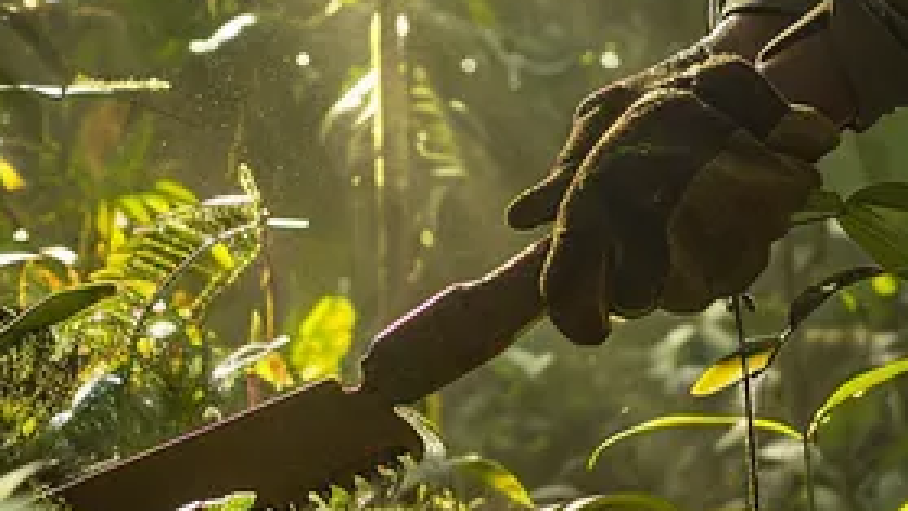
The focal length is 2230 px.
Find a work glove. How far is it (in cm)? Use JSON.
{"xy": [672, 193], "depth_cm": 154.9}
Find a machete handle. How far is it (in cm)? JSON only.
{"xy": [457, 330], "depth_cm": 155.3}
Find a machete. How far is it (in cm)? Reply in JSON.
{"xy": [323, 411], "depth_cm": 152.3}
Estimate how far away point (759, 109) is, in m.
1.619
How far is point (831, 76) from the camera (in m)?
1.622
